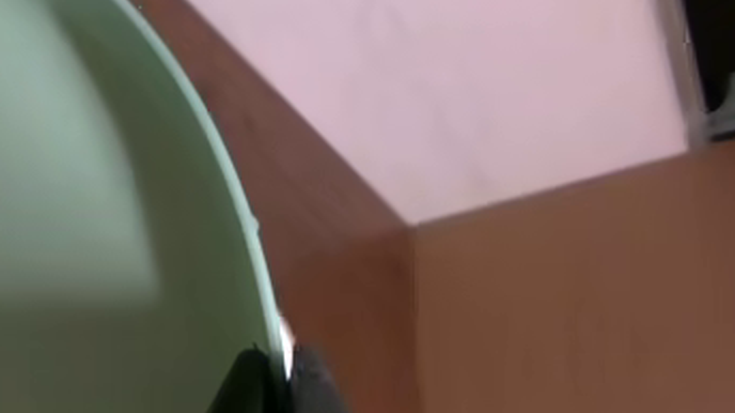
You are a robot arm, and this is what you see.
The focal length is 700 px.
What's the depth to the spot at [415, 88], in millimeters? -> around 694 mm
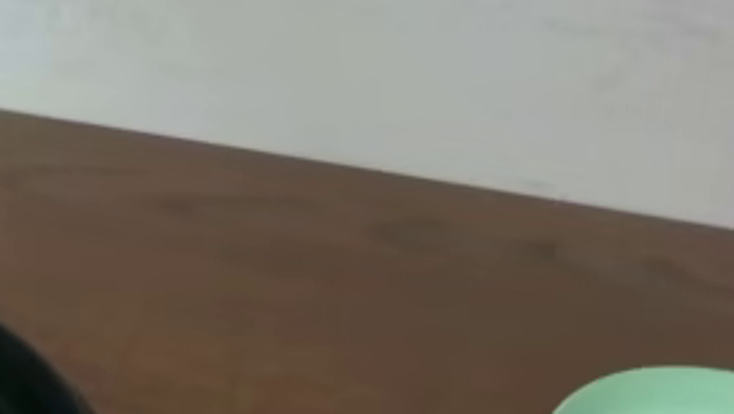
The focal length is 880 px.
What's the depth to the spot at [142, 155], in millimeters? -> around 577 mm
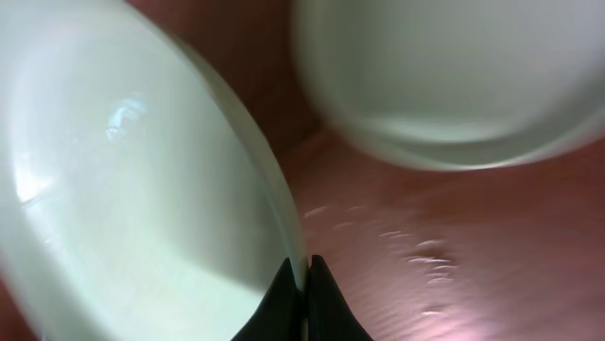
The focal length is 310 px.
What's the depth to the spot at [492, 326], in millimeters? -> around 185 mm
